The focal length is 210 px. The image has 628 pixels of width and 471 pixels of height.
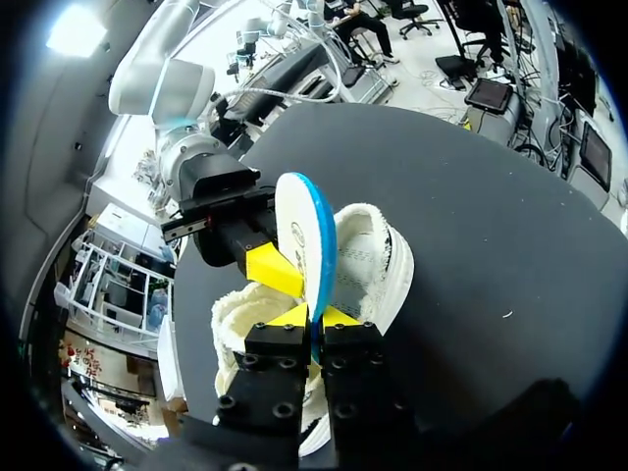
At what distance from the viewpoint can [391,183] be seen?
0.199 metres

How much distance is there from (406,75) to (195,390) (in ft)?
8.071

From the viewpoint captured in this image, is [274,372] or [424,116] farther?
[424,116]

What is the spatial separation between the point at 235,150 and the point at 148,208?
3759 mm

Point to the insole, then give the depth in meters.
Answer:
[306, 246], 0.101 meters

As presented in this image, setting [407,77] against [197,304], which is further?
[407,77]

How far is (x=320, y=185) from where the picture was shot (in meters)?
0.267

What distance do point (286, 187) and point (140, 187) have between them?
5.055m

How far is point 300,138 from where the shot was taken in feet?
1.190

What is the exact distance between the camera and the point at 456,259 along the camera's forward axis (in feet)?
0.431

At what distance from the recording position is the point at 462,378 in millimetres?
89

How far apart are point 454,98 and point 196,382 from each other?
1.937m

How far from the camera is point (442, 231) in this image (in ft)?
0.484

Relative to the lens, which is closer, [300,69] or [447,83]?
[300,69]

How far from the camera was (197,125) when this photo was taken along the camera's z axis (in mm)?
238

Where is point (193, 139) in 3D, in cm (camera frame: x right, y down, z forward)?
(-15.0, -11.2, 20.6)

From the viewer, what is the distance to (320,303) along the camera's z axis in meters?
0.097

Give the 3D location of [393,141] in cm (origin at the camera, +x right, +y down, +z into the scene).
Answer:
(9.2, -10.5, 21.7)
